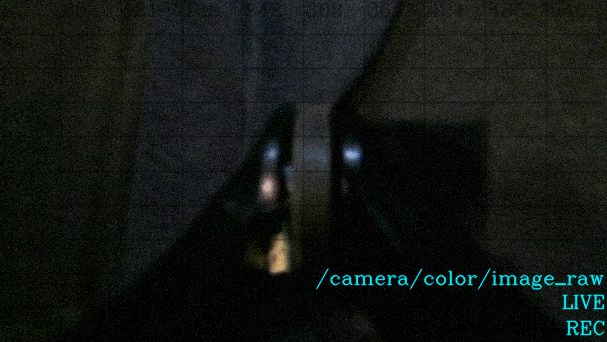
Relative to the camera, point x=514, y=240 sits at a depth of 0.116 meters.
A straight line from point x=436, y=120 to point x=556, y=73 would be 0.031 meters long.
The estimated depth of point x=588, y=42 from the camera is 0.108 meters.
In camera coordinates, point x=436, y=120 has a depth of 0.117 meters.
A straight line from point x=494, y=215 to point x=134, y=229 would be 0.103 meters long.
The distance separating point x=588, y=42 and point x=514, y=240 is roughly 0.052 meters.
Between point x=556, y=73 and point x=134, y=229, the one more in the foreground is point x=556, y=73.
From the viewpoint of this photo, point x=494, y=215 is 0.116 meters away.
